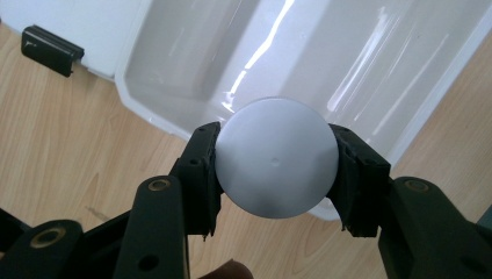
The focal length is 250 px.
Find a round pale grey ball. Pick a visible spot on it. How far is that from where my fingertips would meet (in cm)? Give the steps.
Where the fingertips would meet: at (267, 156), depth ≈ 11.4 cm
Round pale grey ball: at (273, 166), depth ≈ 8.8 cm
Ahead = object depth − fingertip depth = 8.8 − 11.4 = -2.6 cm
Right of the fingertips ≈ 0.0 cm
Down from the fingertips ≈ 0.2 cm
Straight-line distance = √(ahead² + right² + down²) = √((-2.6)² + 0.0² + 0.2²) = 2.6 cm
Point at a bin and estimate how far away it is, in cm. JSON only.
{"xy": [192, 52], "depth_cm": 25.4}
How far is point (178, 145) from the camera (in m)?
0.301
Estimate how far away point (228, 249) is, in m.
0.310
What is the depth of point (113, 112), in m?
0.309
